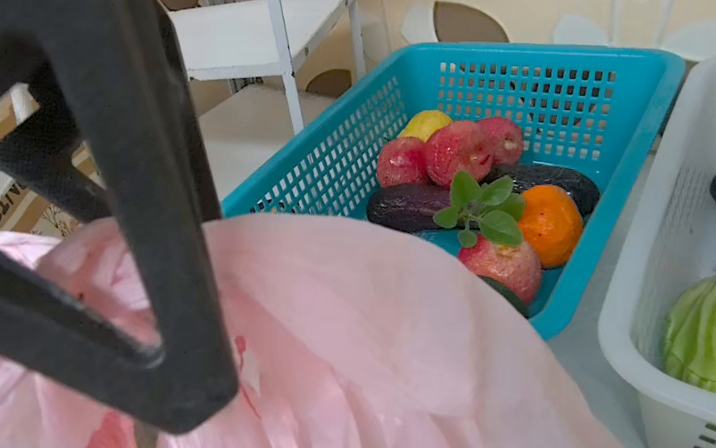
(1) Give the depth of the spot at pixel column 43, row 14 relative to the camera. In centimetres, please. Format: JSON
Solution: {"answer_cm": 5.9}
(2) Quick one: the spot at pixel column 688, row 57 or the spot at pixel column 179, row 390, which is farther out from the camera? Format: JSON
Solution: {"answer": "spot at pixel column 688, row 57"}
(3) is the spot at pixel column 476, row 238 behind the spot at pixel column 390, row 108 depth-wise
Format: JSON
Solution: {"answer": false}
